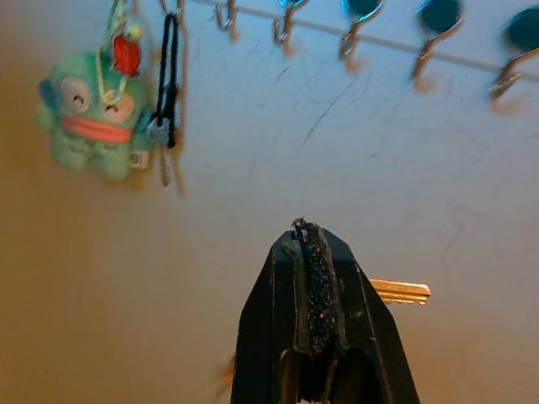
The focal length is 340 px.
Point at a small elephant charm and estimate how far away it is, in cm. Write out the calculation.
Position in the image: (93, 130)
Endpoints: (89, 53), (98, 170)
Size in the image = sqrt((98 - 89)^2 + (170 - 53)^2) = 117 px
True size: about 8.6 cm
Distance = focal length * true size / size in the image = 340 * 8.6 / 117 = 25.0 cm
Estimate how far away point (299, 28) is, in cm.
20.4
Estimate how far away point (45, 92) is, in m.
0.24
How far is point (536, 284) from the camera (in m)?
0.19
